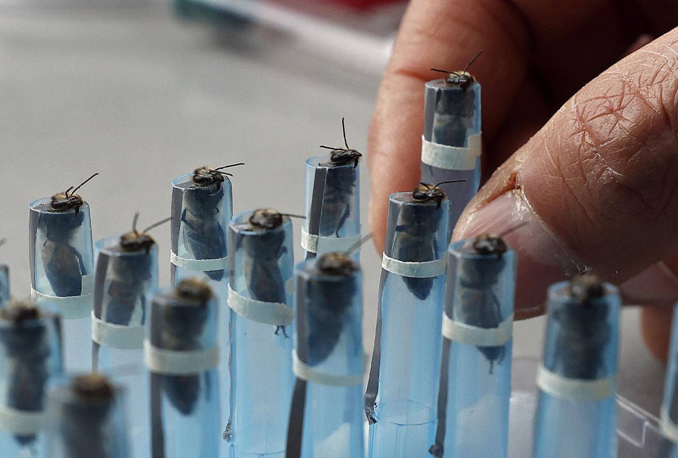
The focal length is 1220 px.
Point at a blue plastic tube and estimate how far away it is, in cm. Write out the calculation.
Position in the image: (205, 249)
Edges: (195, 170), (228, 452)
Apparent span = sqrt((228 - 195)^2 + (452 - 170)^2) = 284 px
Physical span: about 3.5 cm
Depth = focal length * physical span / apparent span = 1220 * 3.5 / 284 = 15.0 cm
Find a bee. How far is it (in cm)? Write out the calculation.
Position in the image: (333, 191)
Edges: (314, 256), (343, 118)
Apparent span = sqrt((343 - 314)^2 + (256 - 118)^2) = 141 px
Physical span: about 1.8 cm
Depth = focal length * physical span / apparent span = 1220 * 1.8 / 141 = 15.6 cm
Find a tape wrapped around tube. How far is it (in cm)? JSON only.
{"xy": [575, 386], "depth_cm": 12.7}
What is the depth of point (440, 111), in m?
0.167
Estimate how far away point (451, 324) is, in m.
0.137
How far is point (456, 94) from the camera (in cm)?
16.4
